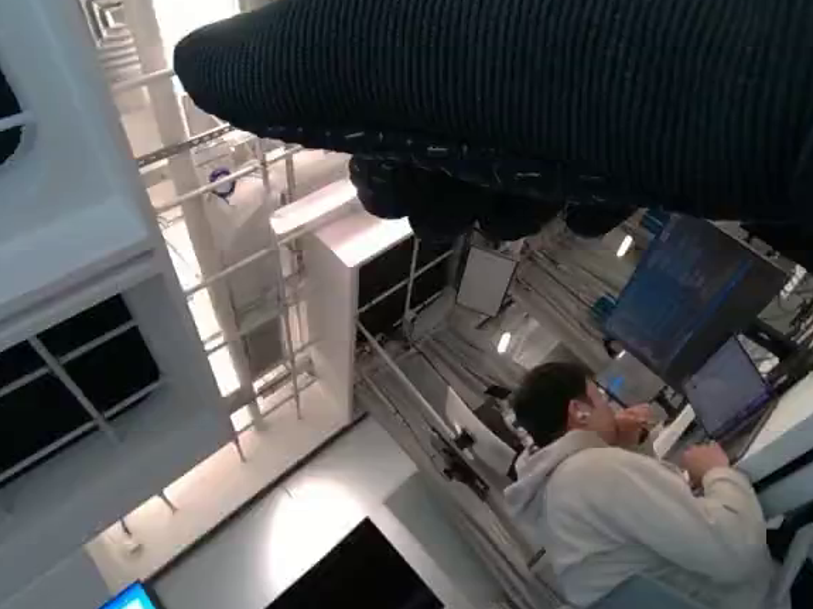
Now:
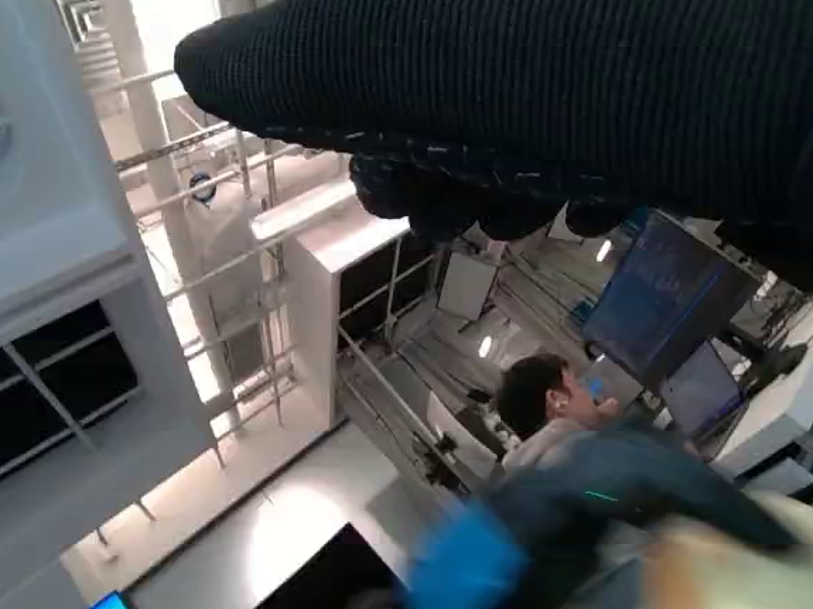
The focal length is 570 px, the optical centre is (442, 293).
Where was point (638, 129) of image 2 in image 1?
on the gripper
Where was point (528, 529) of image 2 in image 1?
moved
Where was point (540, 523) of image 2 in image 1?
moved
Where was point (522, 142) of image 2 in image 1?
on the gripper
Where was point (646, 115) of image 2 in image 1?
on the gripper
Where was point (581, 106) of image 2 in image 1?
on the gripper
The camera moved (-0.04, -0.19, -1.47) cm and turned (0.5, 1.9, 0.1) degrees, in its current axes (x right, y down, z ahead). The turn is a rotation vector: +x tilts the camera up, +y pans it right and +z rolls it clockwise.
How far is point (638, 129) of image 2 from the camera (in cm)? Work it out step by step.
Match in image 1: it moves with the camera, so can't triangulate
Depth ≈ 6.5 cm
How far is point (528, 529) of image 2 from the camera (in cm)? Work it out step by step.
Match in image 1: it moved, so can't triangulate
Depth ≈ 18.8 cm
